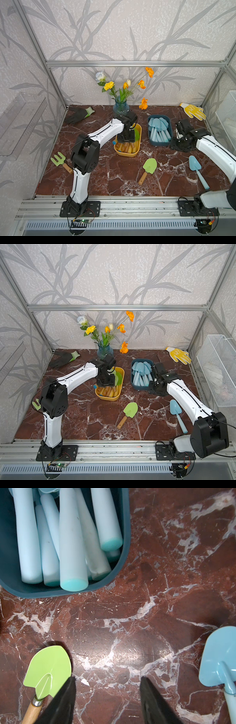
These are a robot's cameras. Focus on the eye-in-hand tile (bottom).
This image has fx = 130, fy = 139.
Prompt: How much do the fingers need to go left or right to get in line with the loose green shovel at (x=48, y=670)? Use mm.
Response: About 109 millimeters to the left.

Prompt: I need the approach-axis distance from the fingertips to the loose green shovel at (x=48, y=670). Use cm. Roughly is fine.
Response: Roughly 10 centimeters.

